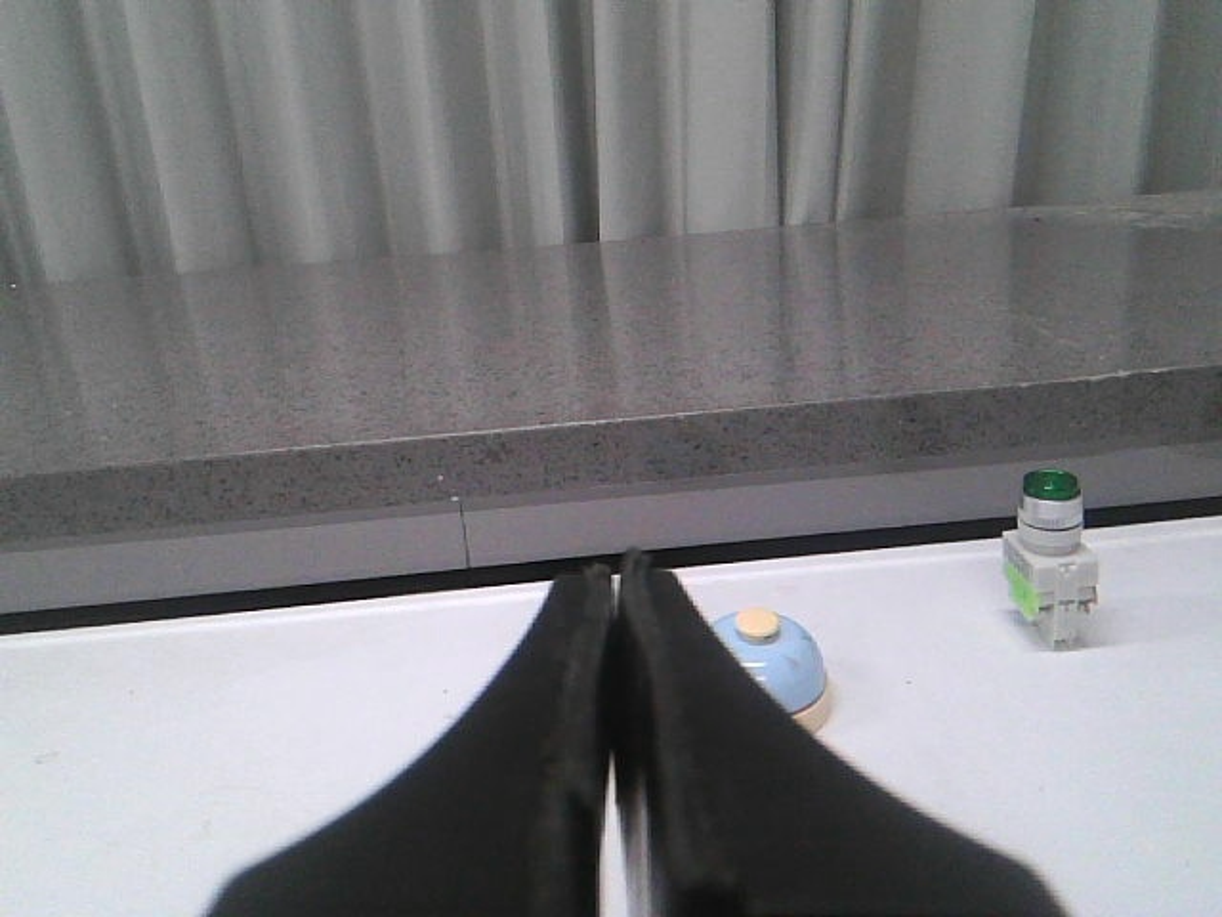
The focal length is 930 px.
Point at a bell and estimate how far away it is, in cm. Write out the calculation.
Location: (778, 665)
Edges: (737, 611), (823, 698)
Apparent span = sqrt((823 - 737)**2 + (698 - 611)**2) = 122 px
Physical span ~ 5.1 cm
Distance from the camera = focal length * physical span / apparent span = 930 * 5.1 / 122 = 38.9 cm
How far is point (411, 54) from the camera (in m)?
1.044
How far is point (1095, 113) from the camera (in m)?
1.181
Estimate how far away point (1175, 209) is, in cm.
100.6
